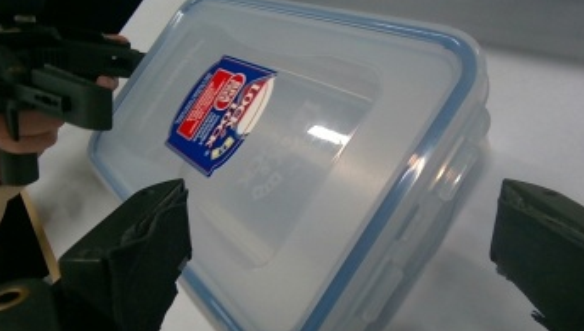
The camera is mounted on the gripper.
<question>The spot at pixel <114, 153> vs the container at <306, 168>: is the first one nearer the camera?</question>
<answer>no</answer>
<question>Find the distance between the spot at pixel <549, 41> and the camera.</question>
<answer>16.5 cm</answer>
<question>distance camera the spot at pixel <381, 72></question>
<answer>12.4 cm</answer>
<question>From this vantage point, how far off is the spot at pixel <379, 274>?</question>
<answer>10.8 cm</answer>
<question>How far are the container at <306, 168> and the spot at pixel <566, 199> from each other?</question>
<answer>7.3 cm</answer>
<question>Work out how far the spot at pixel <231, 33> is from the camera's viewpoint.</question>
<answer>18.2 cm</answer>
